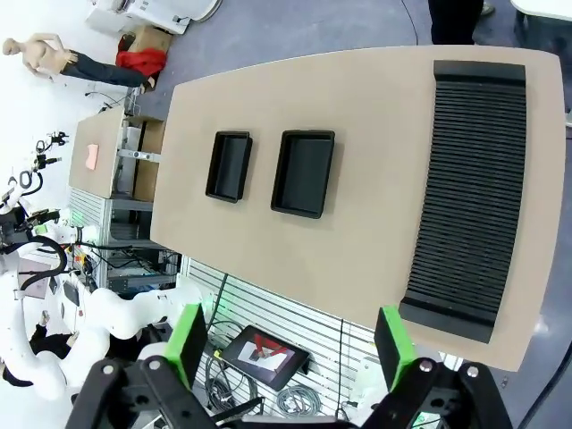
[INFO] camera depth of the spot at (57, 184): 2.789 meters
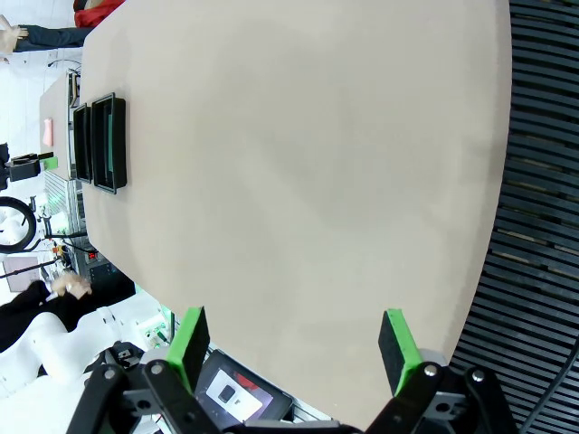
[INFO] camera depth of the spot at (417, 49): 0.205 meters
